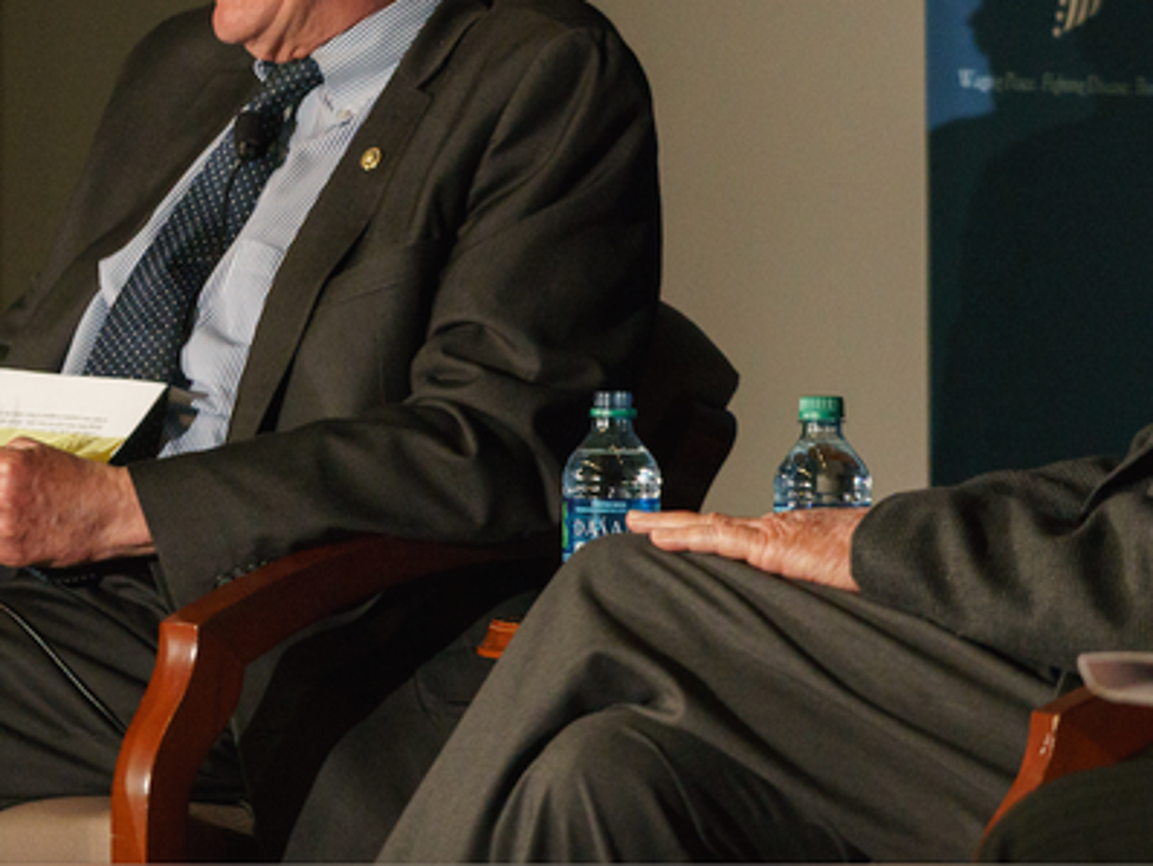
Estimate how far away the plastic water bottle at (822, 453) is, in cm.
675.0
